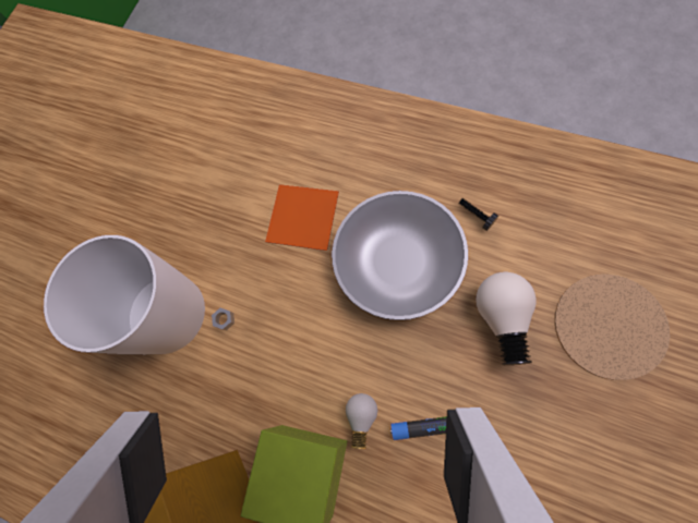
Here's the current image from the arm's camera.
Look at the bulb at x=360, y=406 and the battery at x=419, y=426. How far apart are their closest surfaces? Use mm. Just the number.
14
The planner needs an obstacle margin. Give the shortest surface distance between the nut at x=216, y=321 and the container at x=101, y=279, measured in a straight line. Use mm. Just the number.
12
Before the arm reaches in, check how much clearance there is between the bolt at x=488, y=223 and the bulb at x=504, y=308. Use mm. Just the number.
50
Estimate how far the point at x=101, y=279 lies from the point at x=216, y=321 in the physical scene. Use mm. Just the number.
113
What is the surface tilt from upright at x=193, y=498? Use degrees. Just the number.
0
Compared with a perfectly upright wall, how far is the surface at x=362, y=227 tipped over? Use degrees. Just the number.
47
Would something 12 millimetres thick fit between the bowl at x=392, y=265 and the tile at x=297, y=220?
Yes.
